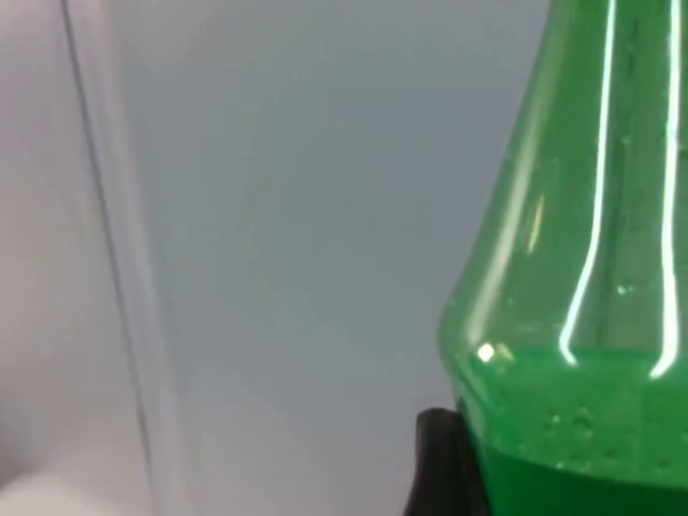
what depth is pixel [219, 360] at
a. 41 inches
b. 20 inches
b. 20 inches
what depth is pixel [536, 37] at
a. 68 inches
b. 37 inches
c. 21 inches
d. 11 inches
d. 11 inches
what depth is pixel [228, 324] at
a. 71 inches
b. 37 inches
c. 19 inches
c. 19 inches
what depth is pixel [231, 305] at
a. 39 inches
b. 19 inches
c. 81 inches
d. 170 inches
b. 19 inches
what depth is pixel [165, 86] at
a. 35 inches
b. 17 inches
c. 74 inches
b. 17 inches
